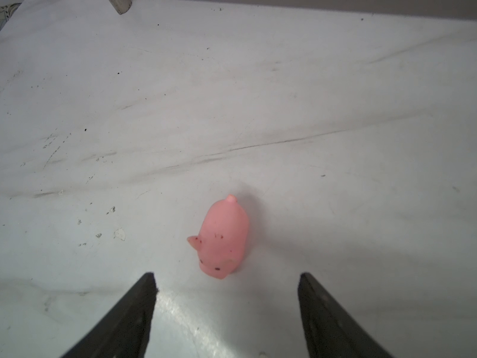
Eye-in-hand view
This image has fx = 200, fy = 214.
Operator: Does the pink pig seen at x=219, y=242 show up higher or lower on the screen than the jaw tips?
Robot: higher
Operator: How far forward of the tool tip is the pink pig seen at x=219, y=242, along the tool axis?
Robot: 2.6 cm
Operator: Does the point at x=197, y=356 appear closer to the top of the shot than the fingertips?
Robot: no
